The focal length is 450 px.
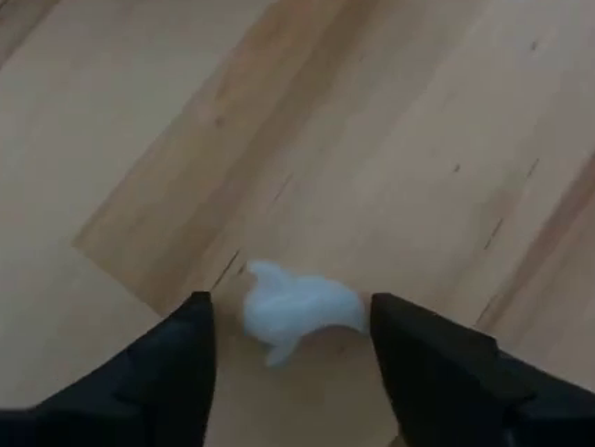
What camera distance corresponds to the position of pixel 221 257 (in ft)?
0.350

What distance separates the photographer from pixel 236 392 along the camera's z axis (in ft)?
0.342

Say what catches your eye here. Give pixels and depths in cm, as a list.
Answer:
- small white trinket (291, 314): 10.5 cm

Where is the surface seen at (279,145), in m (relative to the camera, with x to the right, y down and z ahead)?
(-0.005, -0.019, 0.111)

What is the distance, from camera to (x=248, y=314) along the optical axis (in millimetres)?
105

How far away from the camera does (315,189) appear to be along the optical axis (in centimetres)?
11.2

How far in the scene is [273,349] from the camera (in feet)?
0.348

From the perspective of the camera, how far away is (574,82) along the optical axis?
0.124 m

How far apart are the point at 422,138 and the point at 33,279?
10.1 centimetres

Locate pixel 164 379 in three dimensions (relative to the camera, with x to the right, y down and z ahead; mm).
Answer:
(-19, 22, 61)

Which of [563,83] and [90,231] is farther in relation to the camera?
[563,83]

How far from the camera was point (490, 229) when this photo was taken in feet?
0.384

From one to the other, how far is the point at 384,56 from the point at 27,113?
3.53 inches

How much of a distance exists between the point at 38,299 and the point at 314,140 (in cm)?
7.6

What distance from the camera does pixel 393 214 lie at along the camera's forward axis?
4.48 inches

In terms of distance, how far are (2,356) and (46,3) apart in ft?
0.280

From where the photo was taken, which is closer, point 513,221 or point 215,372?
point 215,372
